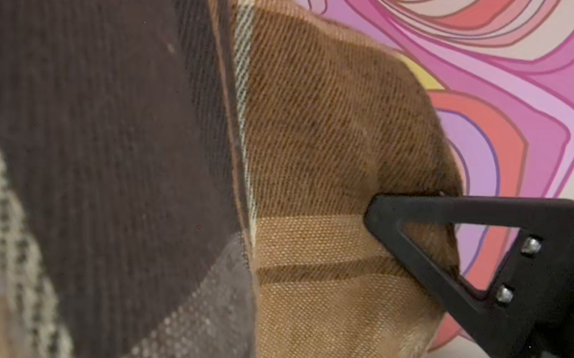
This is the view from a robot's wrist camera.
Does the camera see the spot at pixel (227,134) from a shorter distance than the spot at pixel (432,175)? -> yep
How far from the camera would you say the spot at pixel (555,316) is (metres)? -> 0.194
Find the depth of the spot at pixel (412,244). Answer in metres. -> 0.218
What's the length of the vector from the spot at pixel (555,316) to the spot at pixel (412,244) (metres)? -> 0.057
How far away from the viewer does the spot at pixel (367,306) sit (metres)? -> 0.219
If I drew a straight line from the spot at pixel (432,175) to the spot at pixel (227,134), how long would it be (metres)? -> 0.127
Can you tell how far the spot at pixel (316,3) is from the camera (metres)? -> 0.726
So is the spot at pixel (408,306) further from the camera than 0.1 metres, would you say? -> yep
